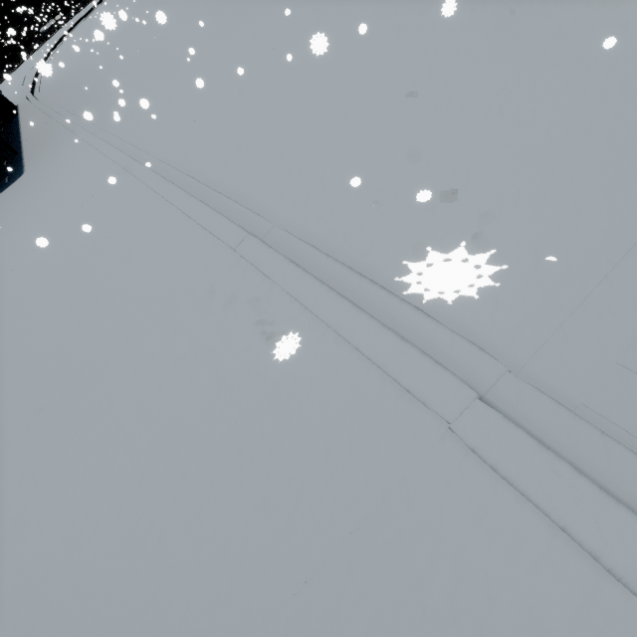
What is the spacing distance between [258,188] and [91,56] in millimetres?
24880

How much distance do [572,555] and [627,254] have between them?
258 centimetres

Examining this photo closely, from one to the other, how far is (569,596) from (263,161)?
674 centimetres

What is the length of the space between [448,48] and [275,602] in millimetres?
8012

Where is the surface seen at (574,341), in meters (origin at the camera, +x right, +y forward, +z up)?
(2.18, 2.71, -0.20)

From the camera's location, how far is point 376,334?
3096 mm

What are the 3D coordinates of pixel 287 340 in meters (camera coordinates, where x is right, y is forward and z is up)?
(-0.17, 1.70, -0.12)

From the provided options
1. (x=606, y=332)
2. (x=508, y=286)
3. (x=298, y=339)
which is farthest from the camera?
(x=508, y=286)

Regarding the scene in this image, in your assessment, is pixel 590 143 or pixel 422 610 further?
pixel 590 143

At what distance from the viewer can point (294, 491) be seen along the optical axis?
8.89 ft

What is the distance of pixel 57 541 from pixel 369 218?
514 cm

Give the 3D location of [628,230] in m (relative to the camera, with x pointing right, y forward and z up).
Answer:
(2.91, 2.99, 0.83)

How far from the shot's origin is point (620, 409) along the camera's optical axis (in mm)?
2385

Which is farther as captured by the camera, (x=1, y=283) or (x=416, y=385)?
(x=1, y=283)

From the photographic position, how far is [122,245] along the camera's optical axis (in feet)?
19.7

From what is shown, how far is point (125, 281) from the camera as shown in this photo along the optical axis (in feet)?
17.5

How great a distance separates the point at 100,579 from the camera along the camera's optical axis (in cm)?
298

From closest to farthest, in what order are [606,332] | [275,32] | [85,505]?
1. [606,332]
2. [85,505]
3. [275,32]

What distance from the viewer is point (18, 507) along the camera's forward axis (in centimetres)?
380

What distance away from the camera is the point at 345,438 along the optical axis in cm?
277

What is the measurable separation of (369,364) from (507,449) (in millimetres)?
1238

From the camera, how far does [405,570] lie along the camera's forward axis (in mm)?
2197

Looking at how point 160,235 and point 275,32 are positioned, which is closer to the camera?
point 160,235
